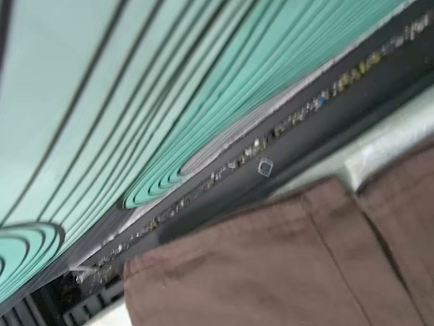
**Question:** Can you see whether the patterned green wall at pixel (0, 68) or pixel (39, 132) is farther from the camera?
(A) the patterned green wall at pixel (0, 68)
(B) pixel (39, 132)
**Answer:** (B) pixel (39, 132)

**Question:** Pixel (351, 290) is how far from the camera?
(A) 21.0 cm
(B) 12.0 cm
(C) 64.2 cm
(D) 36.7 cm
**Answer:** (A) 21.0 cm

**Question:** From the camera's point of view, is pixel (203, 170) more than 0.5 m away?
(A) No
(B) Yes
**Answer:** (A) No

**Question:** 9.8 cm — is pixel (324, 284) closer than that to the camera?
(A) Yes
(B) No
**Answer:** (B) No

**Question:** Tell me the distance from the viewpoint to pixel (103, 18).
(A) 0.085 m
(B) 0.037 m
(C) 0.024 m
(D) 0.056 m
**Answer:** (D) 0.056 m

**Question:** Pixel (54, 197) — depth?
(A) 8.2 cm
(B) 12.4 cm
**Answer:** (B) 12.4 cm

